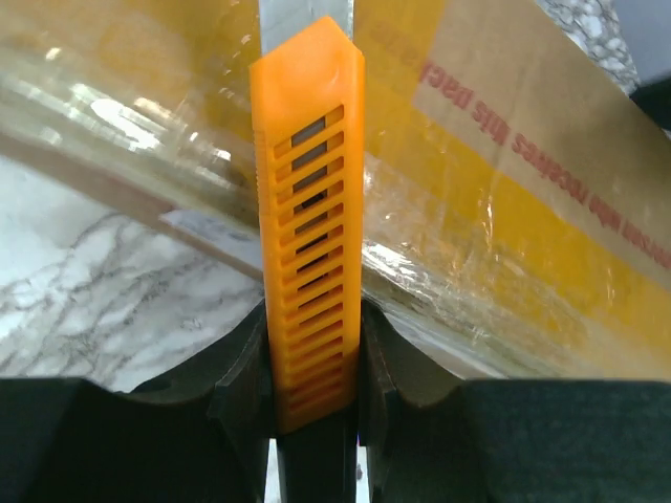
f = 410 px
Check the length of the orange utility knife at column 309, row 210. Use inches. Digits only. 3.7
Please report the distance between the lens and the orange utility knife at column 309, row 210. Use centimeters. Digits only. 8.7
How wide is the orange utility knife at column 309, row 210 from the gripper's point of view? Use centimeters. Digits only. 2.2
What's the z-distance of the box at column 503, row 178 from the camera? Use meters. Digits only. 0.132
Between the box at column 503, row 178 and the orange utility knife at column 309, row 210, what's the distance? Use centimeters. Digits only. 7.6
